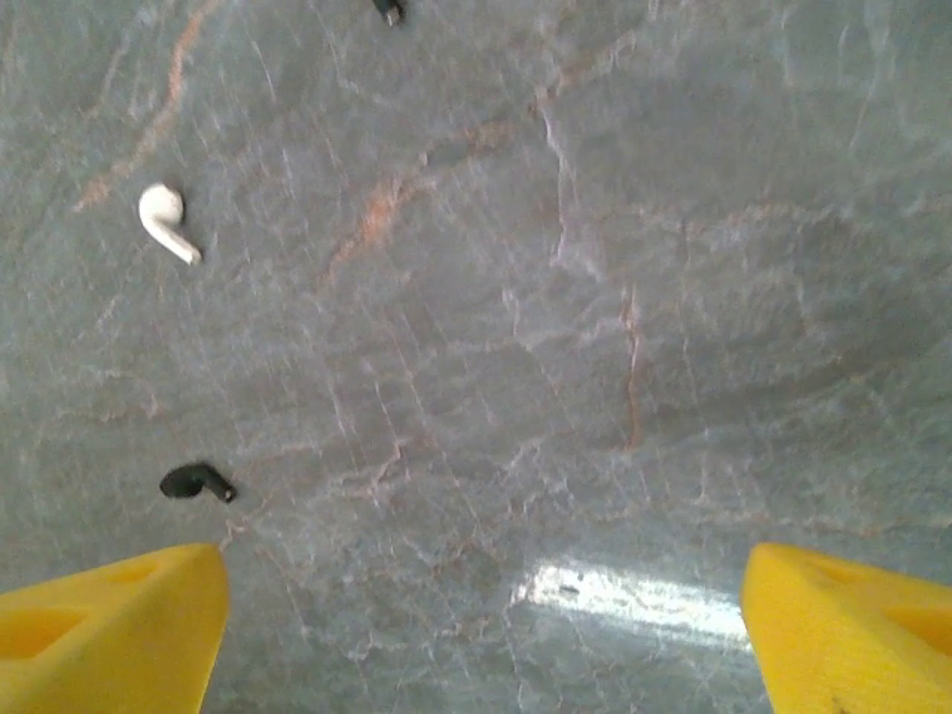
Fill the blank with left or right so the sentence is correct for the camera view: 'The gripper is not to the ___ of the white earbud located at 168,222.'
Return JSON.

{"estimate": "left"}

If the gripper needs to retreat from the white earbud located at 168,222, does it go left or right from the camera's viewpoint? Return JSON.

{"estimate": "right"}

